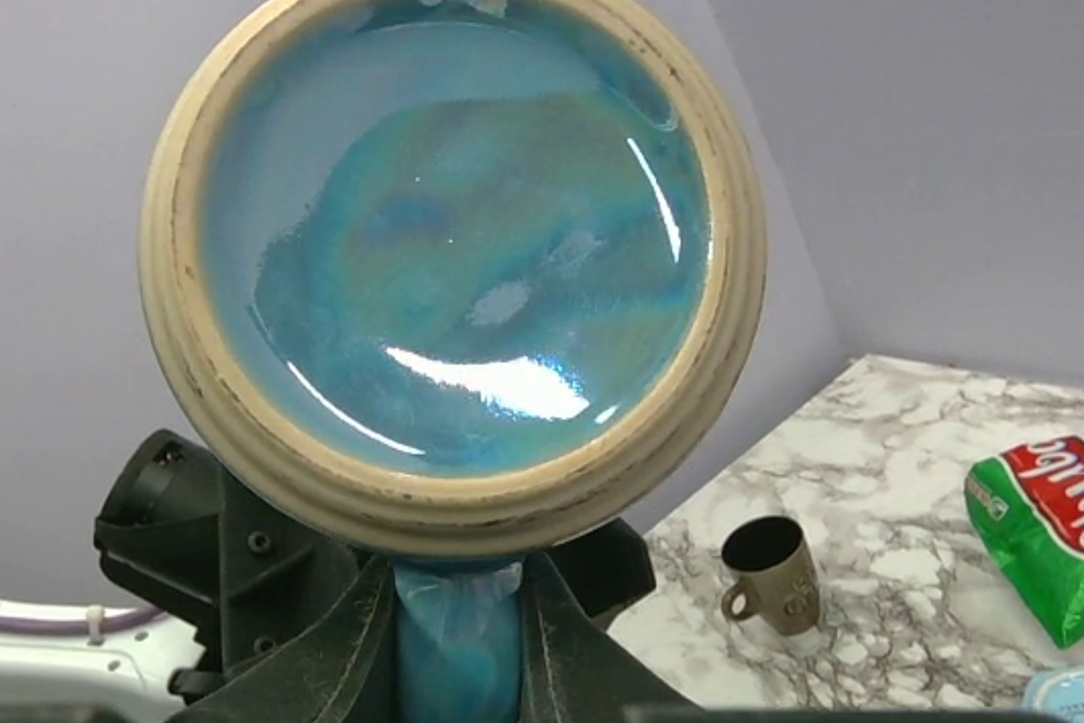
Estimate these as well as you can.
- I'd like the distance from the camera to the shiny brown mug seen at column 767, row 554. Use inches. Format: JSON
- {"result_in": 26.2}
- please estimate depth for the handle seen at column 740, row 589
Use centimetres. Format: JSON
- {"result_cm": 63.4}
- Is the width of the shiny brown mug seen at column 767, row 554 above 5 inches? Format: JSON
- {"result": false}
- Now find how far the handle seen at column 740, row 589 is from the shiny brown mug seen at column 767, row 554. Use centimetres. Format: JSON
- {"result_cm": 5.0}
